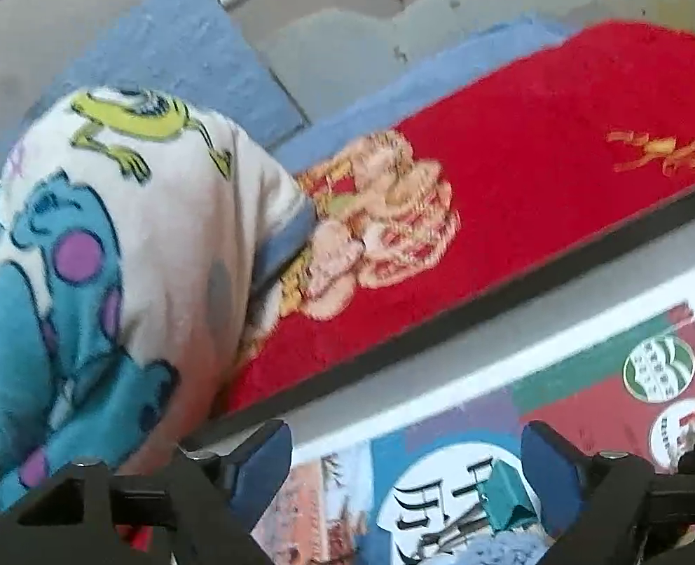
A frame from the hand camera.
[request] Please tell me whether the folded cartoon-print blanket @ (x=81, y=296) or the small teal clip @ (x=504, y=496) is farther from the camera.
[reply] folded cartoon-print blanket
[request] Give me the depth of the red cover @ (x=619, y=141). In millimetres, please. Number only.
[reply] 316
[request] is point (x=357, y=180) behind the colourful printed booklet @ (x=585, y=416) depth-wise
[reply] Yes.
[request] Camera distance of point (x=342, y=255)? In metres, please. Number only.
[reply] 0.425
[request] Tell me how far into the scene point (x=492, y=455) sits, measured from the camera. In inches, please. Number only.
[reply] 7.9
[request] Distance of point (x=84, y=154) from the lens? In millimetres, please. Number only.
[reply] 334
